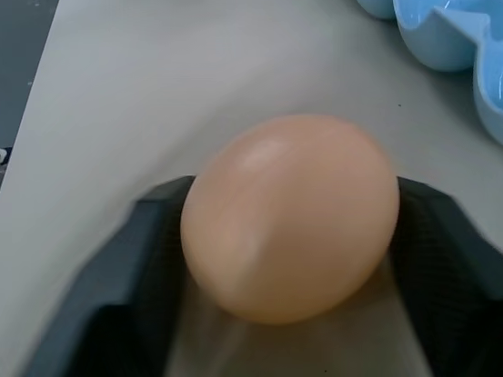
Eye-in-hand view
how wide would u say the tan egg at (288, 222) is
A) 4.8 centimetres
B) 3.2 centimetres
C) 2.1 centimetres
A) 4.8 centimetres
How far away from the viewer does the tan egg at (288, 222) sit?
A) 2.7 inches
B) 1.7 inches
A) 2.7 inches
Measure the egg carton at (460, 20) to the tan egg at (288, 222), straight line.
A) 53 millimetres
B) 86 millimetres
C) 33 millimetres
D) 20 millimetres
B) 86 millimetres
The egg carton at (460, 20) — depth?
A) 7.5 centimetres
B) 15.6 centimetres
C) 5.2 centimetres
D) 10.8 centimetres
D) 10.8 centimetres
